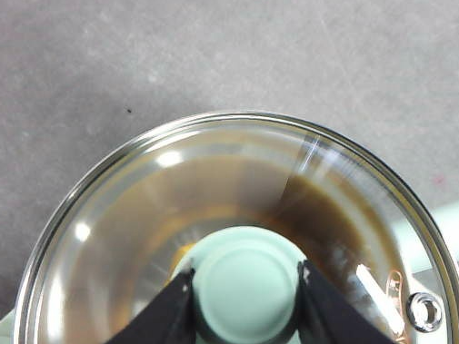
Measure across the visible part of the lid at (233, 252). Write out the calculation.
Real span ≈ 15.1 cm
Opposite edges: (34, 250), (449, 255)
Span in the image = sqrt((449 - 34)^2 + (255 - 250)^2) = 415 px
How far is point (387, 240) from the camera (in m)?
0.153
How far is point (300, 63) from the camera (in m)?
0.386
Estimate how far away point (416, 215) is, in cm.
15.9
